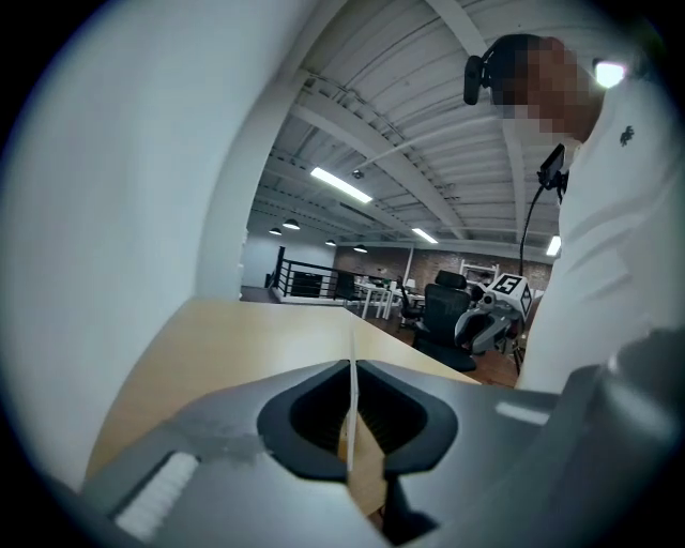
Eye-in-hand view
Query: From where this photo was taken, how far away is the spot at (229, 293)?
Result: approx. 3.5ft
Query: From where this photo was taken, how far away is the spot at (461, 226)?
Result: approx. 11.6ft
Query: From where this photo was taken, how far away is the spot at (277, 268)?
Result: approx. 14.4ft
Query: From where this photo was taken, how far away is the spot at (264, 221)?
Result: approx. 15.9ft
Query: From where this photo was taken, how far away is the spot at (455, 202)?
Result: approx. 9.5ft
